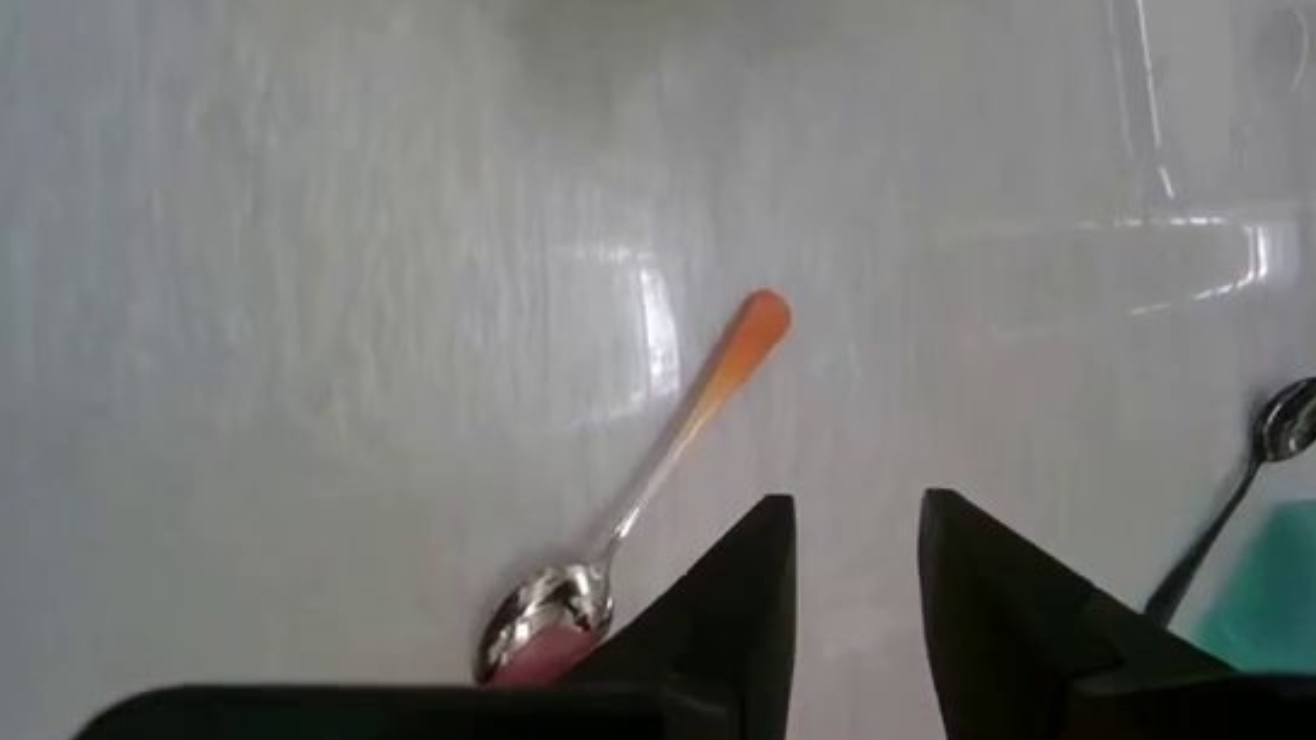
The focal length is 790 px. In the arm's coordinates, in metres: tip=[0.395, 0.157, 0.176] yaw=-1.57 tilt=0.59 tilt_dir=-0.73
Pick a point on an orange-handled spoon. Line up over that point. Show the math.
Orange-handled spoon: at (656, 480)
Going straight down, the gripper lands at: (596, 478)
Gap right in the image ≈ 0.021 m
Gap up in the image ≈ 0.000 m
Image right, in the arm's axes = (cos(yaw), sin(yaw)) = (cos(-1.57), sin(-1.57)) = (0.001, -1.000)
Image up, in the arm's axes = (-sin(yaw), cos(yaw)) = (1.000, 0.001)
Move = gap right × image right + gap up × image up = 0.021 × (0.001, -1.000) + 0.000 × (1.000, 0.001) = (0.000, -0.021) m
New position = tip + move = (0.395, 0.157) + (0.000, -0.021) = (0.395, 0.136) m
Length of the move = √(0.000² + (-0.021)²) = 0.021 m
Lined up before the move (within 0.02 m)? 0.021 ≥ 0.02, so no
